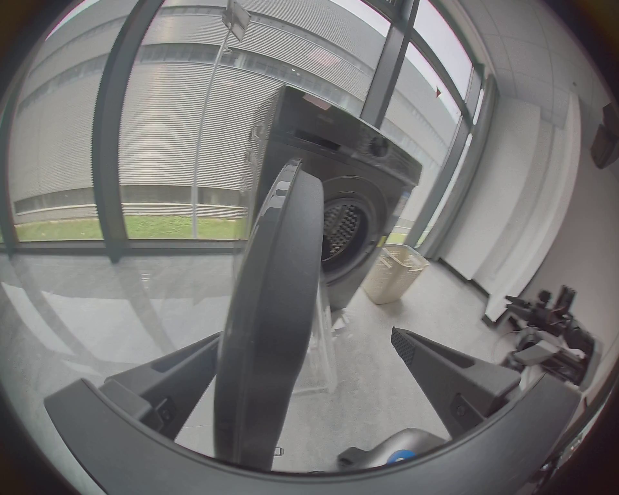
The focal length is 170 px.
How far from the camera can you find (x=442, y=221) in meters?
1.840

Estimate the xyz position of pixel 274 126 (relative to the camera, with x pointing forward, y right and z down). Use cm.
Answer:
(28.0, -6.6, -23.6)

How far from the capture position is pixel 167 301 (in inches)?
24.16

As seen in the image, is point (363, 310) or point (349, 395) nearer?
point (349, 395)

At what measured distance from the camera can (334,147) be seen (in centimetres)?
35.4

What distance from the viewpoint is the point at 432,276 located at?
1.682 meters

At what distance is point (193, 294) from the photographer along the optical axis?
0.706 meters

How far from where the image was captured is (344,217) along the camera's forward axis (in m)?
0.612

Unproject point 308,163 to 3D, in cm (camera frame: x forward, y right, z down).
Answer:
(35.8, -0.1, -19.1)

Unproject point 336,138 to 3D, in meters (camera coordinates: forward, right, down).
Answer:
(0.339, 0.064, -0.249)

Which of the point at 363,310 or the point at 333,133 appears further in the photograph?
the point at 363,310

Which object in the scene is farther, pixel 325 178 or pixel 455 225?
pixel 455 225

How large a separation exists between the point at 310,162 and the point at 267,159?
0.324ft

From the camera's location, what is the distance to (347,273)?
704 millimetres

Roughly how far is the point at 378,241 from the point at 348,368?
0.570 m

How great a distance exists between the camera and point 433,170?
154.0cm

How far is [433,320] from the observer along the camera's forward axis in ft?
3.384

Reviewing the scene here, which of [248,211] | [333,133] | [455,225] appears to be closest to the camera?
[333,133]

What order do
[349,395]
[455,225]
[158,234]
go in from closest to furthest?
[349,395] < [158,234] < [455,225]

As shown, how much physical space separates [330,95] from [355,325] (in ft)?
4.407

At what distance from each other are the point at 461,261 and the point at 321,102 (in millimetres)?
2741

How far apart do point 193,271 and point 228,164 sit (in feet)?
2.054

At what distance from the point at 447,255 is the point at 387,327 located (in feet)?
6.595
